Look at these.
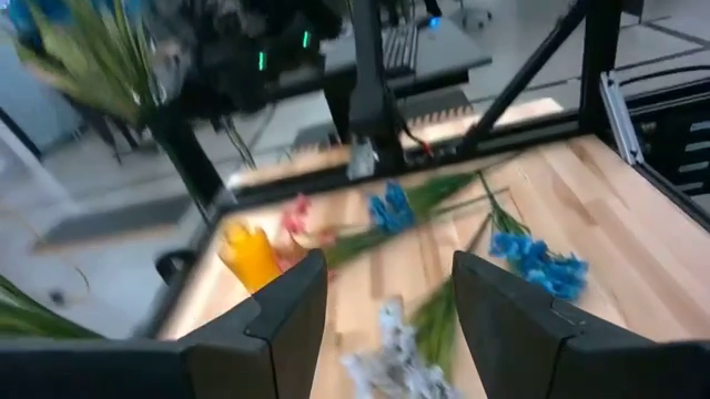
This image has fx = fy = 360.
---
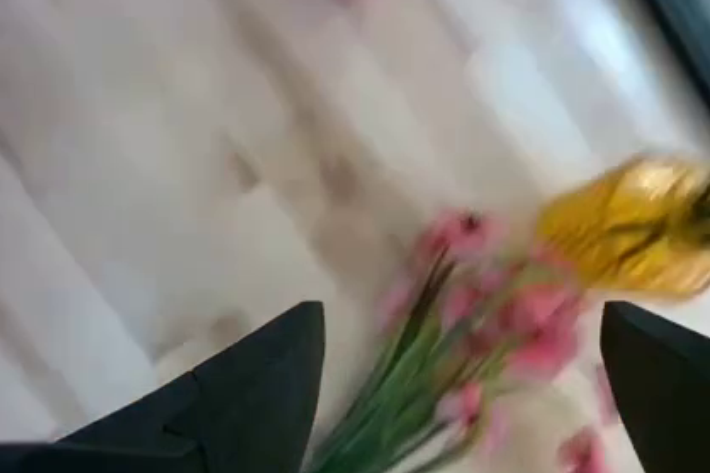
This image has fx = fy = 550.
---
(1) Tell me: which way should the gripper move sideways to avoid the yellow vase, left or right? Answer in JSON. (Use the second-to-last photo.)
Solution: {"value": "right"}
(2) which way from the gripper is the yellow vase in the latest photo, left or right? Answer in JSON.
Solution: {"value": "right"}
